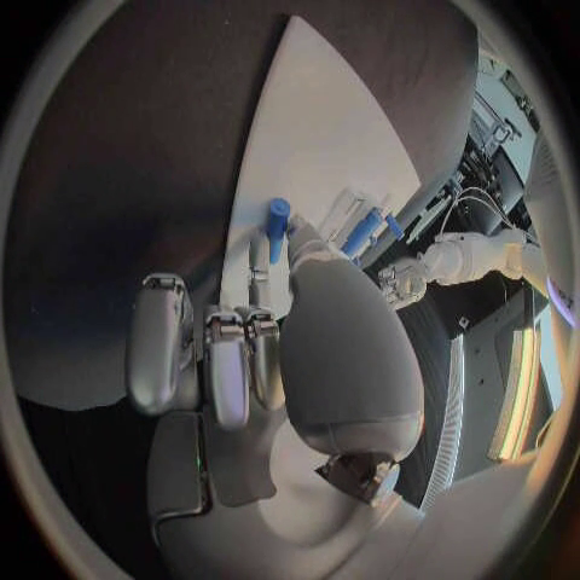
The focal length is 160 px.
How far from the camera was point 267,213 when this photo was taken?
11.6 cm

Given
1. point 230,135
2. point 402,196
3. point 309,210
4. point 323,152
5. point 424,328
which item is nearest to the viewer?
point 230,135

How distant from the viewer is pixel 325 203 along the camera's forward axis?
14.4 cm

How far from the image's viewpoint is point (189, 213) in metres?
0.08

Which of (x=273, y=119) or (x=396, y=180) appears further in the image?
(x=396, y=180)

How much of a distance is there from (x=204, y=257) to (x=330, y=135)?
0.372 feet

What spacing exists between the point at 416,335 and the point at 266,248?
1.83 m

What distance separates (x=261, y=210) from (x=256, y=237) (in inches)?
0.81

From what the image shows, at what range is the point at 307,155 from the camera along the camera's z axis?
0.304 ft

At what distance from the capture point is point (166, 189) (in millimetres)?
63

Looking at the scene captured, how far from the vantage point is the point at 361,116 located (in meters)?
0.08

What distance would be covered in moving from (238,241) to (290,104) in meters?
0.08

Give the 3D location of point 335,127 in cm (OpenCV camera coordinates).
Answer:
(3.2, -8.3, 8.4)

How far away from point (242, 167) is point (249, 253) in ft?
0.21

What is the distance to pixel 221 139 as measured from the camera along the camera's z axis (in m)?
0.06

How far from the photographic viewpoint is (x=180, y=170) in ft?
0.20

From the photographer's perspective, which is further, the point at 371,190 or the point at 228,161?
the point at 371,190

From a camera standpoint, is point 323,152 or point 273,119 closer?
point 273,119

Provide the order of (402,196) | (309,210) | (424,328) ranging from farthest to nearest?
1. (424,328)
2. (402,196)
3. (309,210)

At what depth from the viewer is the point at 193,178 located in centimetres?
6.9

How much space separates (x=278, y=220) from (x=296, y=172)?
30mm

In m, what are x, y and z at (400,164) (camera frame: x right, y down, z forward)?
(0.149, -0.129, 0.160)

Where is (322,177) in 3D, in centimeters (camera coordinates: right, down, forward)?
(2.8, -7.0, 11.6)
